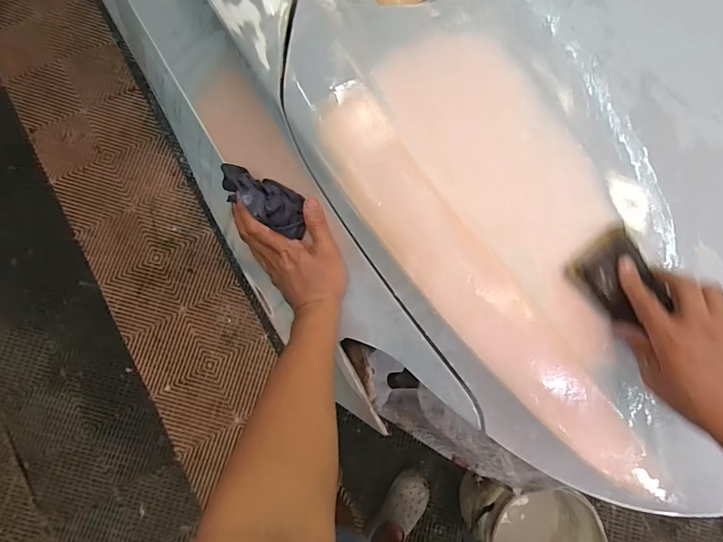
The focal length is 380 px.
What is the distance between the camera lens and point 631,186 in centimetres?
42.9

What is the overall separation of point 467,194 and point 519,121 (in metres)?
0.099

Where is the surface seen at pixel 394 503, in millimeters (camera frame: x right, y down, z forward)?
(99, 702, 1149)

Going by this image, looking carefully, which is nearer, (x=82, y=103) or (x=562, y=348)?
(x=562, y=348)

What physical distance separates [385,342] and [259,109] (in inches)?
12.19

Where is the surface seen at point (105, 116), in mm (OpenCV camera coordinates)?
(-890, -538, 1327)

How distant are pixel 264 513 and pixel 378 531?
105.4 centimetres

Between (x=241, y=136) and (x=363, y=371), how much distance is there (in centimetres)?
37.5

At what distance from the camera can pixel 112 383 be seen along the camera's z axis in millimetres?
1193

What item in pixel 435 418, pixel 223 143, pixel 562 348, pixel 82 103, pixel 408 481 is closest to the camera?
pixel 562 348

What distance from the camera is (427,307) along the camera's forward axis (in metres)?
0.430

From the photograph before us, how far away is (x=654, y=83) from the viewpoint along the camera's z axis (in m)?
0.429

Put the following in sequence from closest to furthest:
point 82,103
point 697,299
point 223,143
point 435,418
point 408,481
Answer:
point 697,299 < point 223,143 < point 435,418 < point 408,481 < point 82,103

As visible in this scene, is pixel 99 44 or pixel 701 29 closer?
pixel 701 29

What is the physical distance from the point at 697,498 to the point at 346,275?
1.904 feet

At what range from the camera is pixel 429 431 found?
80.3cm

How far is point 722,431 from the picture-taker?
13.21 inches

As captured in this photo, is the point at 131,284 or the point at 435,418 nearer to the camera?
the point at 435,418

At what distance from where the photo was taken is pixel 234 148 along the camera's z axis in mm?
477

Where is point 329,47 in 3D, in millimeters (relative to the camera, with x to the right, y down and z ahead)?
(-32, -226, 385)

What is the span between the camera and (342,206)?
41.7cm

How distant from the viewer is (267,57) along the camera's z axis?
38.9 cm

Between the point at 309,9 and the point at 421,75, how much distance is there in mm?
128
